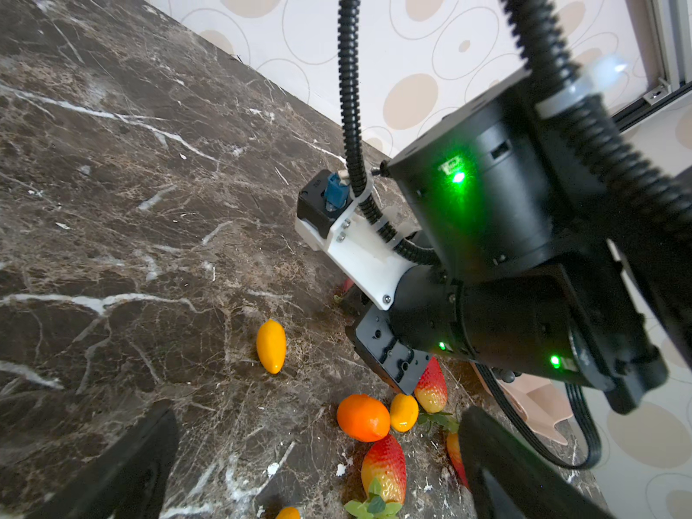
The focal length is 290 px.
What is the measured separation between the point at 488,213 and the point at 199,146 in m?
0.286

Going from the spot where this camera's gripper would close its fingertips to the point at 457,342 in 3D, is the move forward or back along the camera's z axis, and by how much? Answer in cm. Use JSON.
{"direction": "forward", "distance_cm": 7.3}

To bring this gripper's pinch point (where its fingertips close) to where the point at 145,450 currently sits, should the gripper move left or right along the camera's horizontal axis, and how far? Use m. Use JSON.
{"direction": "left", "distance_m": 0.043}

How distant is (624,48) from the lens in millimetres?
573

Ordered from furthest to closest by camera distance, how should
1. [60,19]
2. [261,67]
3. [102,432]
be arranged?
[261,67] > [60,19] > [102,432]

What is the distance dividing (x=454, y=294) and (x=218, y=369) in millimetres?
170

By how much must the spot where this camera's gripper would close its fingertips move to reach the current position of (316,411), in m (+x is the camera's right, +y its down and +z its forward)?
(-0.016, 0.071, 0.156)

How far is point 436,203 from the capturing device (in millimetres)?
121

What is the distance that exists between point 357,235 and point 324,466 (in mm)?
175

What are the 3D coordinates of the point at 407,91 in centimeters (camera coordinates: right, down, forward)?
(11.0, -28.9, 54.9)

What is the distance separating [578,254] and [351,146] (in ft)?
0.341

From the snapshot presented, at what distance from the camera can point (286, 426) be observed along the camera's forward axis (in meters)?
0.225

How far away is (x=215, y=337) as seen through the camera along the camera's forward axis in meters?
0.216

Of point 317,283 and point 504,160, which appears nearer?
point 504,160

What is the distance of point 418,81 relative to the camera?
539 mm

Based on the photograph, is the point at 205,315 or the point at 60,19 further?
the point at 60,19

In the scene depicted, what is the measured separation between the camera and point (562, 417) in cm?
44.8

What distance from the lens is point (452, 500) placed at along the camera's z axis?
313mm

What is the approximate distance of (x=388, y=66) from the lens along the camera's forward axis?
1.645 feet

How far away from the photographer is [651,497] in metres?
0.589

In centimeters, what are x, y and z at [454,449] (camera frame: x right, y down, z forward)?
(11.6, 19.3, 32.9)

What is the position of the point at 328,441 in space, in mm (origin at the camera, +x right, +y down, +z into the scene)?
(-16, 143, 245)

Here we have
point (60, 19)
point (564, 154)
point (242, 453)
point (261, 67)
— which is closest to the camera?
point (564, 154)

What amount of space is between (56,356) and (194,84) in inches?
11.94

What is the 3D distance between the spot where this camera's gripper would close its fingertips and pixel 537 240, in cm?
10.2
